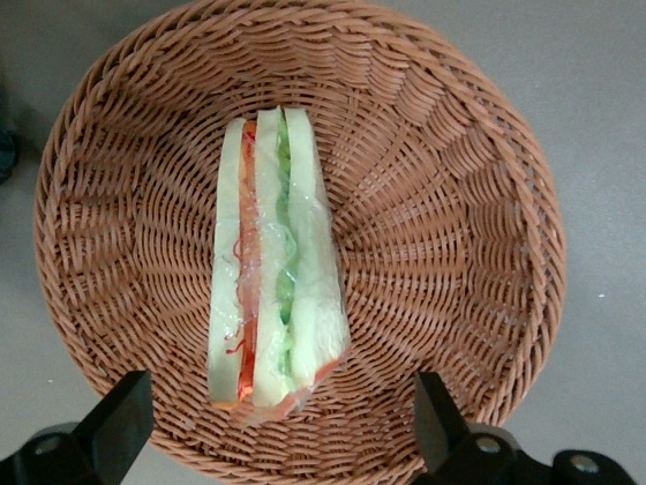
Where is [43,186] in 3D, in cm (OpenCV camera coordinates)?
(-15.6, -3.1, 24.7)

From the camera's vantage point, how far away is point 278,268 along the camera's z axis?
0.636 ft

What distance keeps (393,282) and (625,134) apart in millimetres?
154

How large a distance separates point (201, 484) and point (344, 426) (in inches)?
6.25

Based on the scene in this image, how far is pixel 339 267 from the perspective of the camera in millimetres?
278

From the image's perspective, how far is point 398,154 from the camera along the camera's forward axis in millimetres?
252

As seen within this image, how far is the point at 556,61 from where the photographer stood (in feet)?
0.791

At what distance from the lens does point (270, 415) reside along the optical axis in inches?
7.16

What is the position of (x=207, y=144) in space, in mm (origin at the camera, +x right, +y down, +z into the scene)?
(-70, -59, 267)

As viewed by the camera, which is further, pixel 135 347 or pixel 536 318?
pixel 135 347

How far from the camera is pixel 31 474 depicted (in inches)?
3.73

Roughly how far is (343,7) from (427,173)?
100mm

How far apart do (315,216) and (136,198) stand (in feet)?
0.461

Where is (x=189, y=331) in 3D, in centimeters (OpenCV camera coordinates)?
(-9.2, 6.2, 31.0)

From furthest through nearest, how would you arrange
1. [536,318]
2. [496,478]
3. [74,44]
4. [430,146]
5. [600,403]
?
1. [600,403]
2. [74,44]
3. [430,146]
4. [536,318]
5. [496,478]

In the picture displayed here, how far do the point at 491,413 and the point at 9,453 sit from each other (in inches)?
16.03

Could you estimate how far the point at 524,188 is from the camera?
0.206 metres

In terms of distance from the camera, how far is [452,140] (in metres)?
0.231

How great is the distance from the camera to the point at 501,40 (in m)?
0.241

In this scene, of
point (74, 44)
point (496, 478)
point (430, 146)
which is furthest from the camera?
point (74, 44)

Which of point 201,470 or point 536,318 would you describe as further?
point 201,470

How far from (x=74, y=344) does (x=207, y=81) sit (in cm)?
17.8
